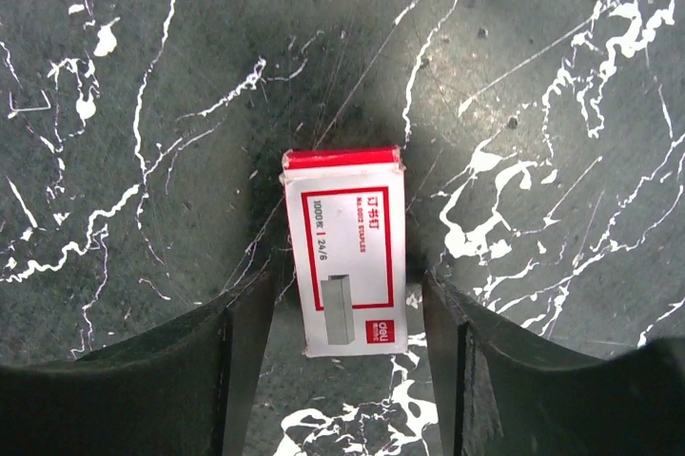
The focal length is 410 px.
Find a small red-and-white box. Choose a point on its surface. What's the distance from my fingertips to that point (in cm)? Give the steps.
Where the fingertips would meet: pixel (345, 281), depth ≈ 14.9 cm
Small red-and-white box: pixel (344, 190), depth ≈ 12.7 cm
Ahead = object depth - fingertip depth = 12.7 - 14.9 = -2.2 cm
Right of the fingertips ≈ 0.1 cm
Down from the fingertips ≈ -3.0 cm
Straight-line distance = √(ahead² + right² + down²) = √((-2.2)² + 0.1² + (-3.0)²) = 3.7 cm
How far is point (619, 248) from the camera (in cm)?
15.2
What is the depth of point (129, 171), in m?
0.139
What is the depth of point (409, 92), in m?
0.131
